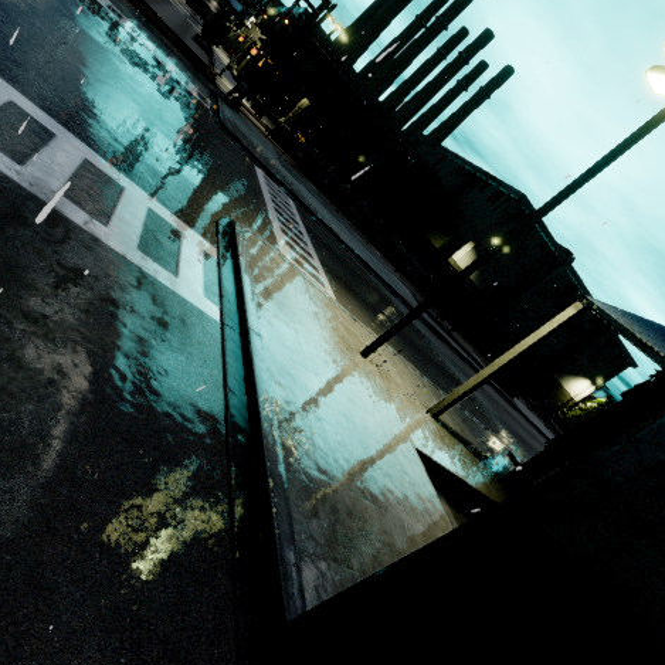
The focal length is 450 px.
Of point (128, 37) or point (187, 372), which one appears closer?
point (187, 372)

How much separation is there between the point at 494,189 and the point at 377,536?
60.0 meters

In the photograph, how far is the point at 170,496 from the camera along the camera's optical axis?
15.0 feet

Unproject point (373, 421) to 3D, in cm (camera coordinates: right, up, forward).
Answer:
(81, -184, 996)

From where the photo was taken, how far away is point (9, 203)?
525 centimetres

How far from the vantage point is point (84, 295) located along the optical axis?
17.5 ft

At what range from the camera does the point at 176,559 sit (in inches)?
165

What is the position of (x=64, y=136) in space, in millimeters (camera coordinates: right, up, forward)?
(-4894, 3558, 7543)

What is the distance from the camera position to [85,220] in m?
6.40

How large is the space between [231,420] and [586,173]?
996 centimetres

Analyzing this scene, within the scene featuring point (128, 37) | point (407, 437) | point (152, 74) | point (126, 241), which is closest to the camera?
point (126, 241)

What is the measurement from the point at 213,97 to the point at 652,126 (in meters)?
23.6

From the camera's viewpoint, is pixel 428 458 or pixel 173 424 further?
pixel 428 458

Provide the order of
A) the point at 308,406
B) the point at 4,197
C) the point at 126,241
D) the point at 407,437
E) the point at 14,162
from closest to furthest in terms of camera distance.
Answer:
1. the point at 4,197
2. the point at 14,162
3. the point at 126,241
4. the point at 308,406
5. the point at 407,437

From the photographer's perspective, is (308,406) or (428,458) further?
(428,458)

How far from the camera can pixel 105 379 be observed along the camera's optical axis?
4801mm

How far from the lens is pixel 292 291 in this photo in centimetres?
1156

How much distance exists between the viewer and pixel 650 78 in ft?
36.2

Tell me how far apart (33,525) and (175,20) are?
5513 cm

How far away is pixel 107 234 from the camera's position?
6.64m

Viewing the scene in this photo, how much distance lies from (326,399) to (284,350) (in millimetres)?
1205

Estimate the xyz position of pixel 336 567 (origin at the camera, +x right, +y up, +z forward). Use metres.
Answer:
(0.01, -2.71, 5.63)

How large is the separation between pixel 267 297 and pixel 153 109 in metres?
8.64
